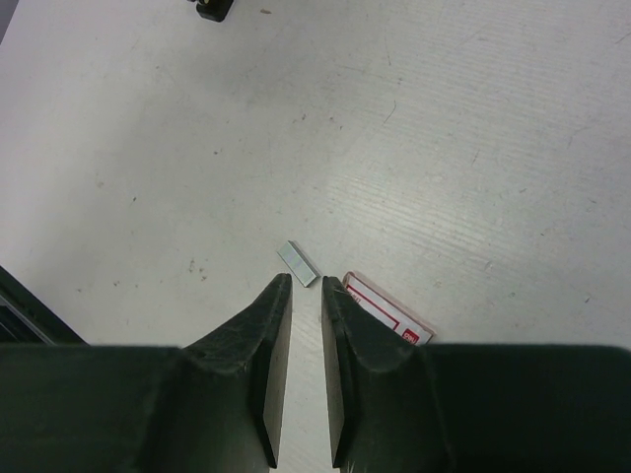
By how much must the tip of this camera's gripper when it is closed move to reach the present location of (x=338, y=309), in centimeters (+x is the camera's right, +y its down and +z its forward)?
(1.0, 0.1, -4.5)

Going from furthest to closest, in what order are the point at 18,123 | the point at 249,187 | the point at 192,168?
the point at 18,123, the point at 192,168, the point at 249,187

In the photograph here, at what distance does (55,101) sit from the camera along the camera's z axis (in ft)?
1.441

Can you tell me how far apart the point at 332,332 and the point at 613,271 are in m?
0.203

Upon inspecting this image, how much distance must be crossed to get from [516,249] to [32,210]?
478 millimetres

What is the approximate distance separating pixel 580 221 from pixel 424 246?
90mm

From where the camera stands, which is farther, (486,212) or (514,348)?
(486,212)

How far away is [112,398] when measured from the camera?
0.031 meters

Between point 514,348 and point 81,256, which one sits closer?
point 514,348

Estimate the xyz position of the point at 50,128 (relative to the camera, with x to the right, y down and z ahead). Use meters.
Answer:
(-0.298, -0.121, 0.435)

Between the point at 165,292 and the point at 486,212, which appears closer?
the point at 486,212

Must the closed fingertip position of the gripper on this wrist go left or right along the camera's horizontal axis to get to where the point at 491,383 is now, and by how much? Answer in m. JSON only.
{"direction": "right", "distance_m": 0.018}

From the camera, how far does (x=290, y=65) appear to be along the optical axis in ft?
1.047

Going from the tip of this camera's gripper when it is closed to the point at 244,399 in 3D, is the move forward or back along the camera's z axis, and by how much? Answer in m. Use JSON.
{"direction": "back", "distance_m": 0.100}

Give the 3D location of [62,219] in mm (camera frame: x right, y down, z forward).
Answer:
(-264, -17, 404)

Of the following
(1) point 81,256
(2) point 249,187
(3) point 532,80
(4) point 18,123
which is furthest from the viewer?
(4) point 18,123

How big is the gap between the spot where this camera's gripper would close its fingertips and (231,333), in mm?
64

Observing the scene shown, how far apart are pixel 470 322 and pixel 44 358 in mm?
241

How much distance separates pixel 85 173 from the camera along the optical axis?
40.0 cm

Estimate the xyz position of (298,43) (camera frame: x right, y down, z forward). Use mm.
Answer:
(-13, -158, 319)

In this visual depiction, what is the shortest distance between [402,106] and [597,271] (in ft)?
0.524

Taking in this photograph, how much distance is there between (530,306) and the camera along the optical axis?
22.6 centimetres

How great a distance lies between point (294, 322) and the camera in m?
0.283

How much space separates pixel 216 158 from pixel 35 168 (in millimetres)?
253

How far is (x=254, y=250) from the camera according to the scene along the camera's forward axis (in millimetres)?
305

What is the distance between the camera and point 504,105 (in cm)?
24.9

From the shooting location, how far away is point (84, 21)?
1.445 ft
